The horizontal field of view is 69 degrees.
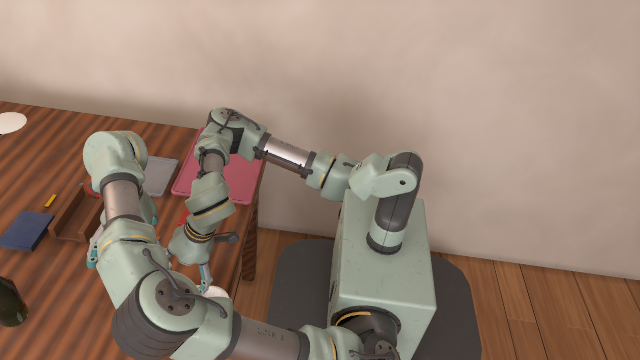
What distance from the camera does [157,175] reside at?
1.469m

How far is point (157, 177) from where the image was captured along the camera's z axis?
146.3 centimetres

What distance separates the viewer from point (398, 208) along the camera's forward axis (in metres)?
0.797

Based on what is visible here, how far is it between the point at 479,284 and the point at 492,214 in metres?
0.364

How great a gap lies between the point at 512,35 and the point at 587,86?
373mm

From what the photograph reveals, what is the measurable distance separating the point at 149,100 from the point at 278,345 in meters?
1.536

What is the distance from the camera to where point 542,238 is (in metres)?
2.276

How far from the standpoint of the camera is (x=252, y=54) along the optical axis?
1747 millimetres

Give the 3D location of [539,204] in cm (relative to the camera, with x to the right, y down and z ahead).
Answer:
(101.0, 11.3, 212.9)

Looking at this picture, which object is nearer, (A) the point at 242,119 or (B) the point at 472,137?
(A) the point at 242,119

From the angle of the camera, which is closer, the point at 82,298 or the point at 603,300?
the point at 82,298

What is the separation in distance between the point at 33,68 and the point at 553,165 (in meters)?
2.191

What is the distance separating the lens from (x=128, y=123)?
1654 mm

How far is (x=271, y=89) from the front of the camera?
1.842 m

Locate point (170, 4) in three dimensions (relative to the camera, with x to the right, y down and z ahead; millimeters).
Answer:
(-531, -624, 1644)

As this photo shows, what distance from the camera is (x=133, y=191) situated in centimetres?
68.0

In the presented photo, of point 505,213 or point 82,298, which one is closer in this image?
point 82,298

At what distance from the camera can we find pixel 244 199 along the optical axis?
1.431 metres

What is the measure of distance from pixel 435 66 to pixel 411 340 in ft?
3.769

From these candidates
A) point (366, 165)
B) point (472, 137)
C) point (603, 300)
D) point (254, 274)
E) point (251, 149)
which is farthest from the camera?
point (603, 300)

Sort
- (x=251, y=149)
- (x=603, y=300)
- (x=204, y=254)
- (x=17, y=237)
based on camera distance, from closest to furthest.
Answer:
(x=204, y=254) → (x=251, y=149) → (x=17, y=237) → (x=603, y=300)

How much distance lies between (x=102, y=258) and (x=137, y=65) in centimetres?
140.9

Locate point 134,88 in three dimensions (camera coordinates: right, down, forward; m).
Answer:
(-0.759, -0.374, 1.892)
